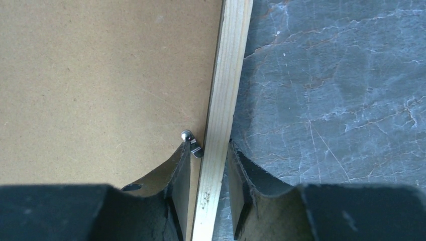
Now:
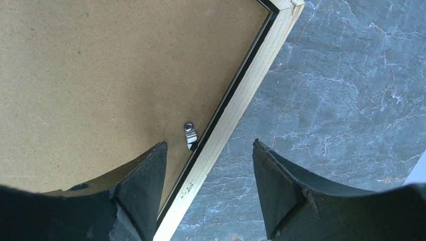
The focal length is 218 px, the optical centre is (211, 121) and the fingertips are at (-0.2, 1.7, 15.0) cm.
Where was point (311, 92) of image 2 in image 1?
[345, 49]
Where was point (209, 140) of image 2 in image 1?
[207, 145]
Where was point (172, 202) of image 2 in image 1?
[195, 214]
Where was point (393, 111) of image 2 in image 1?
out of view
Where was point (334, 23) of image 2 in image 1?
out of view
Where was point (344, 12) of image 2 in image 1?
out of view
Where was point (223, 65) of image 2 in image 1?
[195, 62]
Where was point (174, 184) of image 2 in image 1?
[196, 195]
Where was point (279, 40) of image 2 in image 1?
[243, 10]
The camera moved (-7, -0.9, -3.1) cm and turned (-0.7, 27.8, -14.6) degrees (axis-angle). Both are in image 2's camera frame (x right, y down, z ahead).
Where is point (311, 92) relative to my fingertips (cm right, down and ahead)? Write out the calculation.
Same point in image 1: (345, 49)
Lens distortion: small
Without the rotation = (345, 49) rotated by (0.7, -27.8, 14.6) degrees = (238, 76)
Disparity in x = 238 − 311 = -73 px
Pixels from centre = 238 − 211 = 27 px
Depth = (focal length × move right − pixels from centre × move ahead) / disparity = (218 × (-7) − 27 × (-3.1)) / (-73) = (-1526 − (-83.7)) / (-73) = -1442.3 / (-73) = 19.8 cm
Right of the camera = (x − centre x) × depth / focal length = (311 − 211) × 19.8 / 218 = 9.1 cm
Down from the camera = (y − centre y) × depth / focal length = (92 − 121) × 19.8 / 218 = -2.6 cm
From the fingertips = (right, down, depth) − fingertips = (9.1, -2.6, 19.8) − (-0.2, 1.7, 15.0) = (9.3, -4.3, 4.8) cm
Is that point where the fingertips would close? no
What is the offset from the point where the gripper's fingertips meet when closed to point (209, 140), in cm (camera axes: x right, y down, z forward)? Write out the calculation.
Same point in image 1: (207, 145)
Lens distortion: small
Without the rotation = (207, 145) rotated by (0.7, -27.8, 14.6) degrees = (85, 129)
Disparity in x = 85 − 209 = -124 px
Pixels from centre = 85 − 211 = -126 px
Depth = (focal length × move right − pixels from centre × move ahead) / disparity = (218 × (-7) − (-126) × (-3.1)) / (-124) = (-1526 − 390.6) / (-124) = -1916.6 / (-124) = 15.5 cm
Right of the camera = (x − centre x) × depth / focal length = (209 − 211) × 15.5 / 218 = -0.1 cm
Down from the camera = (y − centre y) × depth / focal length = (140 − 121) × 15.5 / 218 = 1.4 cm
From the fingertips = (right, down, depth) − fingertips = (-0.1, 1.4, 15.5) − (-0.2, 1.7, 15.0) = (0.1, -0.3, 0.5) cm
Is that point where the fingertips would close? maybe
